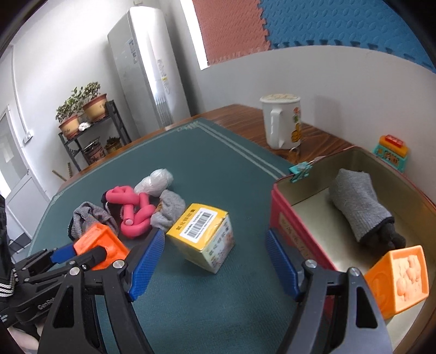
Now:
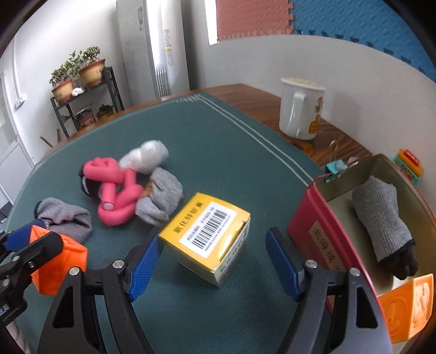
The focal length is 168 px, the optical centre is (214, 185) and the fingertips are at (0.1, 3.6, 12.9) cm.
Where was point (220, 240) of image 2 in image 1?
[206, 230]
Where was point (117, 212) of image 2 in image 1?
[136, 226]
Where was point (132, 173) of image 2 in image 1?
[145, 196]
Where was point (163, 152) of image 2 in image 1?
[168, 177]
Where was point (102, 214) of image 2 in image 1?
[125, 228]
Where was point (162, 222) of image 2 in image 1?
[169, 227]
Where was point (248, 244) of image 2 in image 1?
[237, 239]
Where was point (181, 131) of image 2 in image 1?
[183, 158]
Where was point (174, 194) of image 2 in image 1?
[178, 208]
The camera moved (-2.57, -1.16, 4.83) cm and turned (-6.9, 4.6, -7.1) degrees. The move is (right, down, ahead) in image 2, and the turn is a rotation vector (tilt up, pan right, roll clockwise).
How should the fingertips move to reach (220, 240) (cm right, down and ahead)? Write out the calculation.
Same point in image 1: (206, 230)
Lens distortion: small
Corrected for the turn = (206, 230) rotated by (6.9, -4.6, 7.1) degrees = (189, 207)
Shift in y = 207 - 240 = -33 px
Pixels from centre = 207 - 185 = 22 px
Depth = (focal length · move down - pixels from centre · move ahead) / shift = (168 · (-1.16) - 22 · 4.83) / (-33) = (-194.88 - 106.26) / (-33) = -301.14 / (-33) = 9.1 cm
Right of the camera = (x - centre x) · depth / focal length = (220 - 214) · 9.1 / 168 = 0.3 cm
Down from the camera = (y - centre y) · depth / focal length = (240 - 185) · 9.1 / 168 = 3.0 cm
From the fingertips = (right, down, depth) - fingertips = (0.3, 3.0, 9.1) - (0.1, 3.6, 12.9) = (0.2, -0.6, -3.8) cm
Is that point where the fingertips would close? maybe
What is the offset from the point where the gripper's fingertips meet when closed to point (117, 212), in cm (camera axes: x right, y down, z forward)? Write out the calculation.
Same point in image 1: (136, 226)
Lens distortion: large, but it mostly cancels out here
Corrected for the turn = (136, 226) rotated by (6.9, -4.6, 7.1) degrees = (117, 195)
Shift in y = 195 - 212 = -17 px
Pixels from centre = 195 - 185 = 10 px
Depth = (focal length · move down - pixels from centre · move ahead) / shift = (168 · (-1.16) - 10 · 4.83) / (-17) = (-194.88 - 48.3) / (-17) = -243.18 / (-17) = 14.3 cm
Right of the camera ≈ -9.5 cm
Down from the camera ≈ 2.7 cm
From the fingertips = (right, down, depth) - fingertips = (-9.5, 2.7, 14.3) - (0.1, 3.6, 12.9) = (-9.6, -0.9, 1.4) cm
Is that point where the fingertips would close? no
